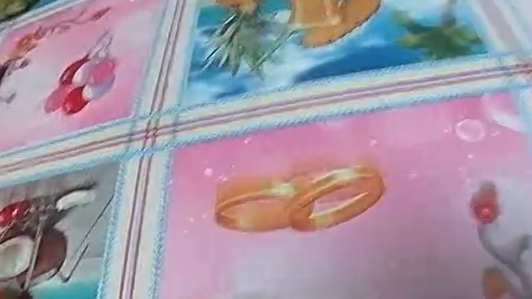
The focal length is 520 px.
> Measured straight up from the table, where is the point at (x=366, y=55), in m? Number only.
0.000
